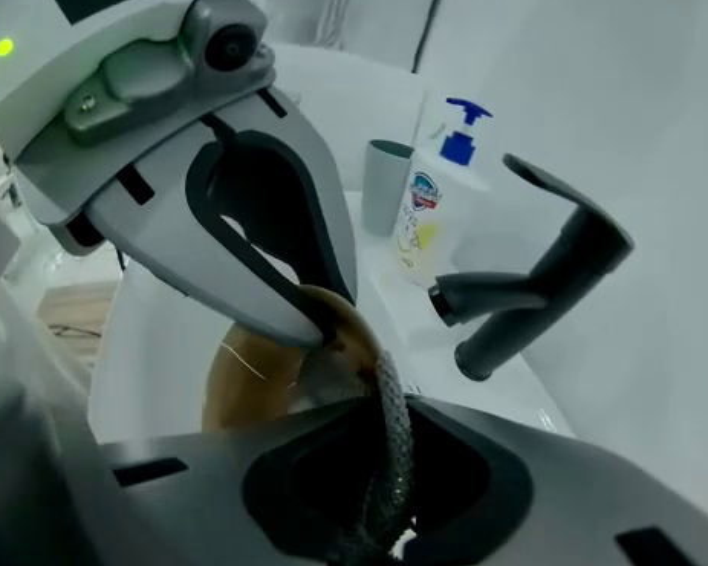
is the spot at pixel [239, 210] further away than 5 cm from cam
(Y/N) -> Y
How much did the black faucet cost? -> Can't tell from the photo.
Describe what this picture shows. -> A grey gripper with black-edged openings reaches over a white sink holding something brownish and rounded, with a black faucet, a cup and a white soap bottle with a blue pump nearby.
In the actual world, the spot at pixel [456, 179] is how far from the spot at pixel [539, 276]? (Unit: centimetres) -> 10.9 cm
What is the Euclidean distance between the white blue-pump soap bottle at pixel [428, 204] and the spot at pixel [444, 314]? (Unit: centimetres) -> 13.9 cm
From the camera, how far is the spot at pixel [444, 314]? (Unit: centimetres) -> 10.7 cm
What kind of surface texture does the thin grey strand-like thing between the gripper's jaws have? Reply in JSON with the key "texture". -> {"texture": "bumpy"}
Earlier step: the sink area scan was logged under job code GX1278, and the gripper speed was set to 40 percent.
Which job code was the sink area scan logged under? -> The scan was logged under job code GX1278.
